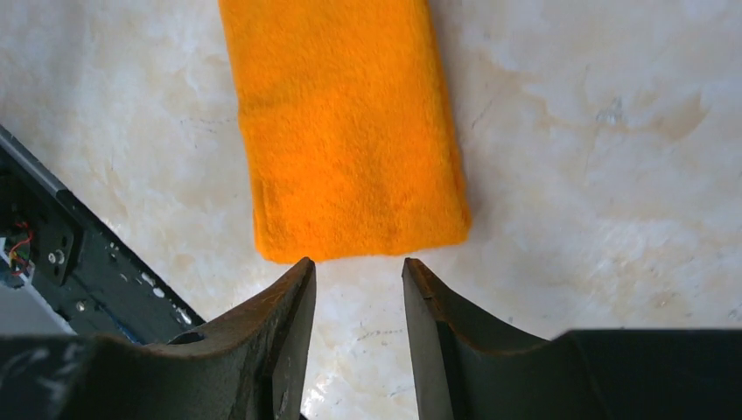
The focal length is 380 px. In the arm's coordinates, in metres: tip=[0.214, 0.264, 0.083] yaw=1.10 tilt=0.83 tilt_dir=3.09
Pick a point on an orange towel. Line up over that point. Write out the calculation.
Orange towel: at (346, 122)
Where the gripper would land: (407, 238)
Offset right in the image ≈ -0.034 m
Offset up in the image ≈ 0.061 m
Image right, in the arm's axes = (cos(yaw), sin(yaw)) = (cos(1.10), sin(1.10)) = (0.454, 0.891)
Image up, in the arm's axes = (-sin(yaw), cos(yaw)) = (-0.891, 0.454)
Move = offset right × image right + offset up × image up = -0.034 × (0.454, 0.891) + 0.061 × (-0.891, 0.454) = (-0.070, -0.003) m
New position = tip + move = (0.214, 0.264) + (-0.070, -0.003) = (0.144, 0.261) m
Length of the move = √((-0.070)² + (-0.003)²) = 0.070 m
Already lined up (within 0.02 m)? 0.070 ≥ 0.02, so no
